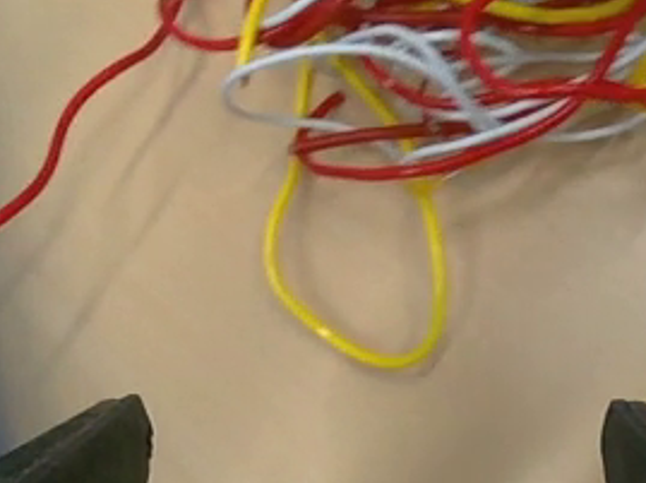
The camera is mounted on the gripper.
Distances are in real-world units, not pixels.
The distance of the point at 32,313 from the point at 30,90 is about 61 millimetres.
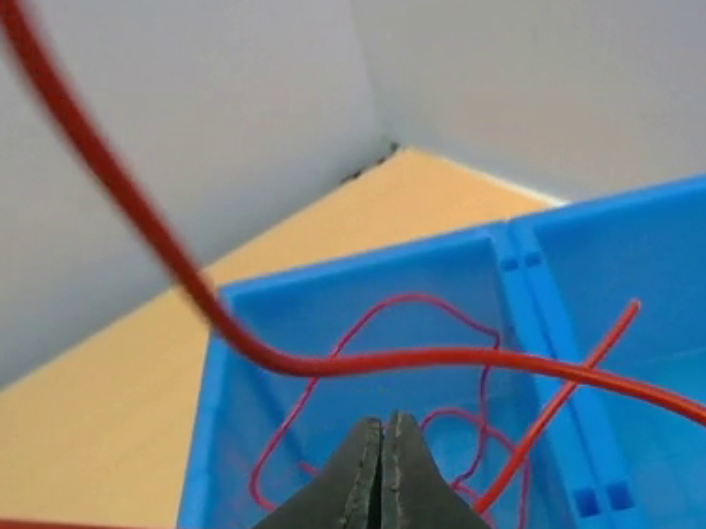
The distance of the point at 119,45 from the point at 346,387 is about 334 millimetres.
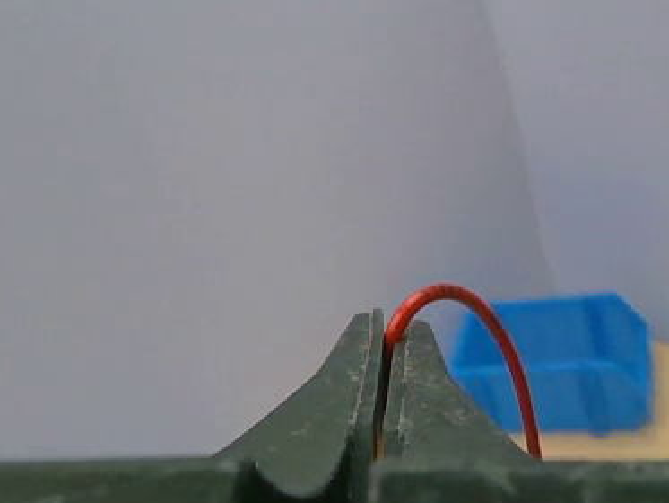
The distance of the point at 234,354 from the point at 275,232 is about 138 millimetres.
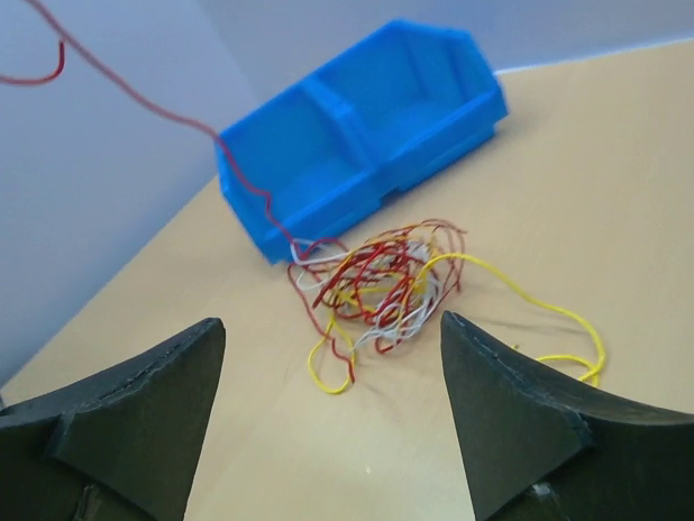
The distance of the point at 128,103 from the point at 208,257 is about 366 millimetres.
